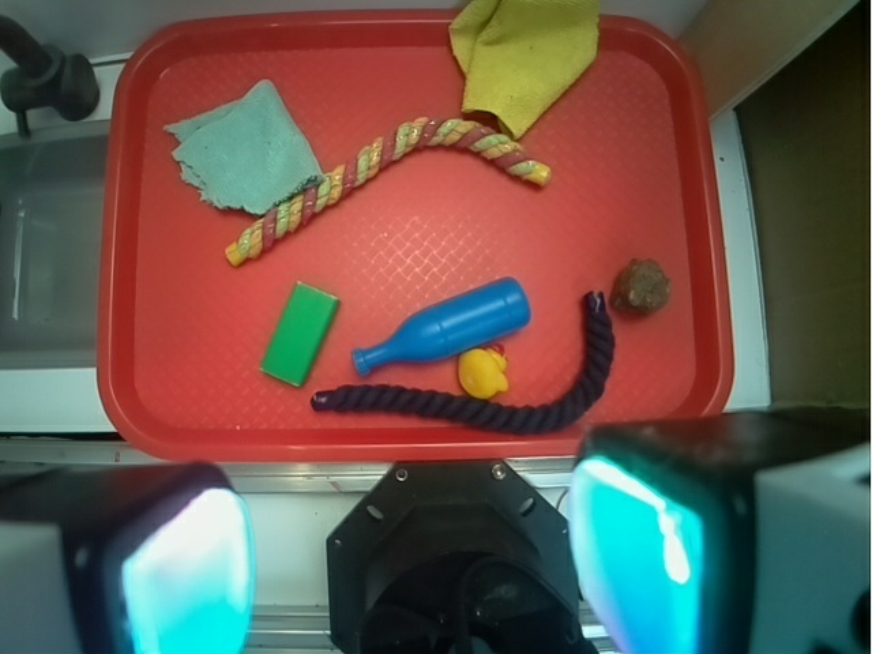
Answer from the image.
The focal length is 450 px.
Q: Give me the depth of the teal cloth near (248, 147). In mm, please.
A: 299 millimetres
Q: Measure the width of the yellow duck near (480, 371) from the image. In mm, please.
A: 30 millimetres
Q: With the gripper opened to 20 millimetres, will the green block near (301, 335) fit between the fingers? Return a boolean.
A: false
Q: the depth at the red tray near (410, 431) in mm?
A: 287 millimetres
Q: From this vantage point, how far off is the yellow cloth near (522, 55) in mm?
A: 296 millimetres
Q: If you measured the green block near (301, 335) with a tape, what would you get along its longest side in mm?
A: 63 millimetres
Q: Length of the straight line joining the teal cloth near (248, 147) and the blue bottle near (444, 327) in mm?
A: 180 millimetres
